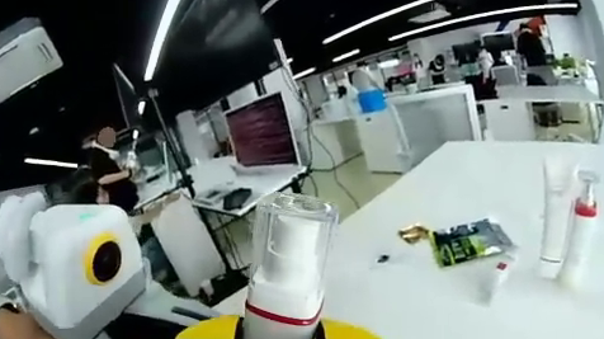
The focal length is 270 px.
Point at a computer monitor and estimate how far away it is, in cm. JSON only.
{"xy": [262, 137], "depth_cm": 84.8}
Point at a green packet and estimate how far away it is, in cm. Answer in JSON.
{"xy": [465, 243], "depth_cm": 40.3}
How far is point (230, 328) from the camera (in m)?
0.091
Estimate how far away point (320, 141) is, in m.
3.791
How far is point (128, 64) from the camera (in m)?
3.179
